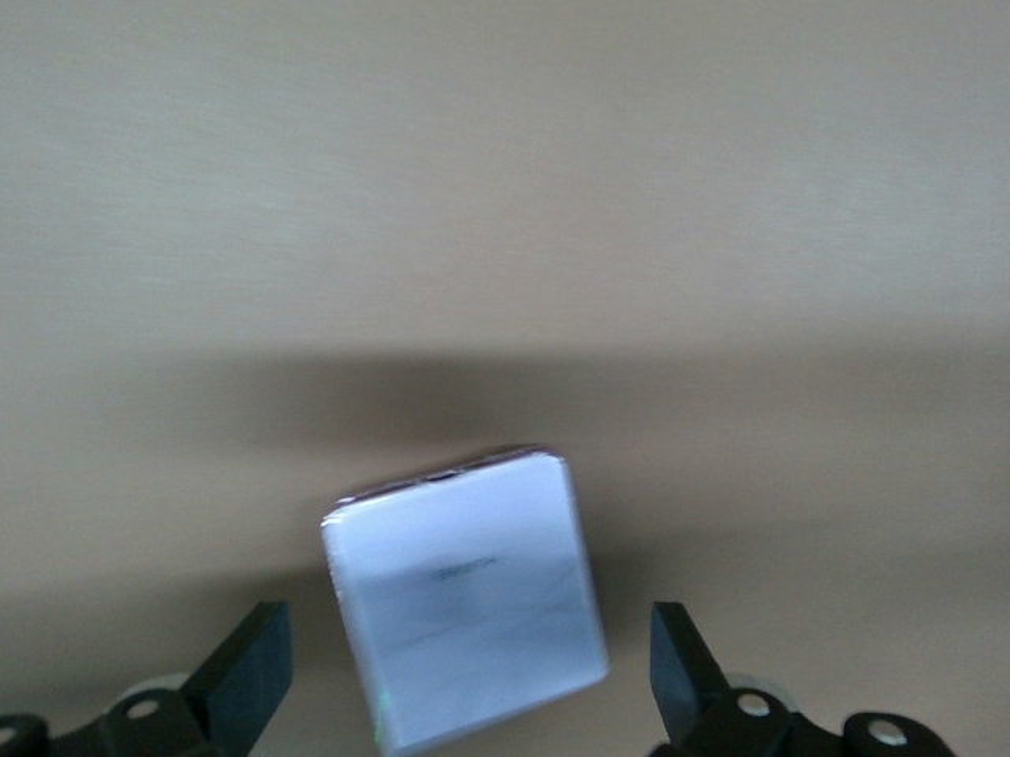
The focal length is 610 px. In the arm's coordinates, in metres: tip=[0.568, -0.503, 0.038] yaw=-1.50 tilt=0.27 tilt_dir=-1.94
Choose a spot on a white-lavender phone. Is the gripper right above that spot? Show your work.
White-lavender phone: pixel (469, 596)
Where the gripper would land: (471, 616)
Offset right in the image ≈ -0.001 m
Offset up in the image ≈ 0.006 m
Image right, in the arm's axes = (cos(yaw), sin(yaw)) = (cos(-1.50), sin(-1.50)) = (0.071, -0.997)
Image up, in the arm's axes = (-sin(yaw), cos(yaw)) = (0.997, 0.071)
Move = offset right · image right + offset up · image up = -0.001 · (0.071, -0.997) + 0.006 · (0.997, 0.071) = (0.006, 0.001) m
New position = tip + move = (0.568, -0.503) + (0.006, 0.001) = (0.574, -0.502) m
Length of the move = √(0.006² + 0.001²) = 0.006 m
Lined up (within 0.02 m)? 0.006 < 0.02, so yes
